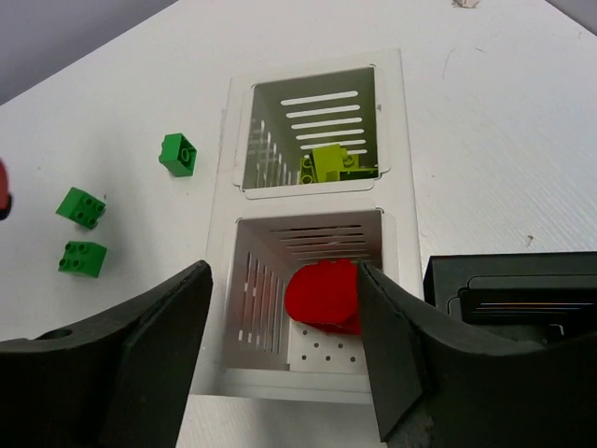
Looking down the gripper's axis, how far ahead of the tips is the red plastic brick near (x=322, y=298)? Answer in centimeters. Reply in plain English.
Depth-wise, along the approach, the red plastic brick near (x=322, y=298) lies in front of the fingers by 3.0 cm.
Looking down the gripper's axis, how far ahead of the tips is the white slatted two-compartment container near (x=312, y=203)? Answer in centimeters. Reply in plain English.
Depth-wise, along the approach, the white slatted two-compartment container near (x=312, y=203) lies in front of the fingers by 4.5 cm.
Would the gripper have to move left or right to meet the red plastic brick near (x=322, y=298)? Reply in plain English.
With the gripper as reference, the red plastic brick near (x=322, y=298) sits to the right.
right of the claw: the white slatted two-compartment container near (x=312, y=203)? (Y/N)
Y
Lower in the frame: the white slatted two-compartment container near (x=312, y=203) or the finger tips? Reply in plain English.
The finger tips are lower in the frame.
